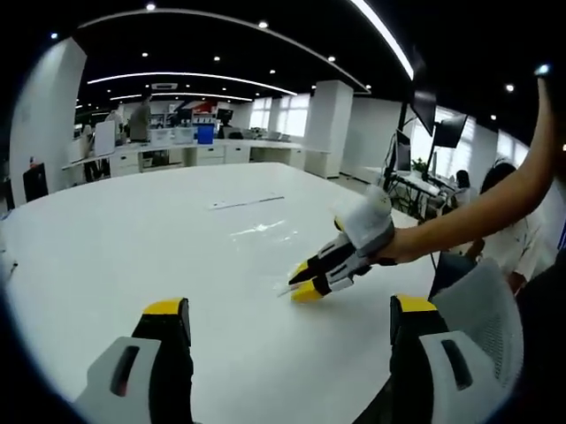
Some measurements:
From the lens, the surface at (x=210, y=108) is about 5.571 meters away.
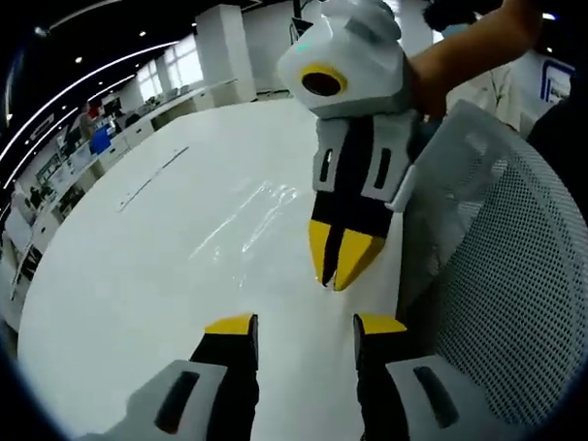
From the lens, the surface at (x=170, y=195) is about 0.371 meters away.
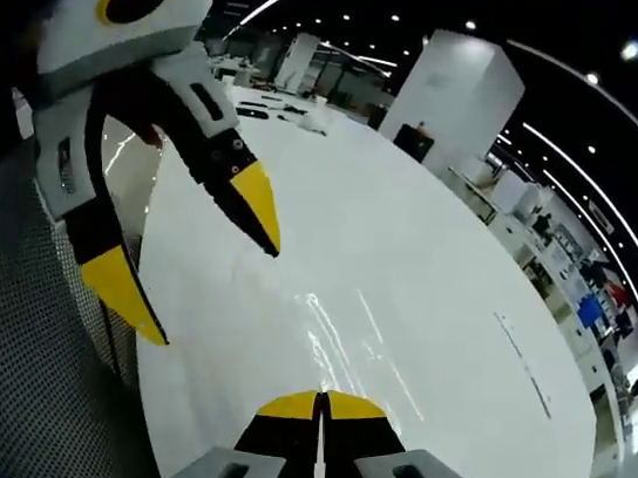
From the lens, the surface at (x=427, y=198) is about 0.773 meters away.
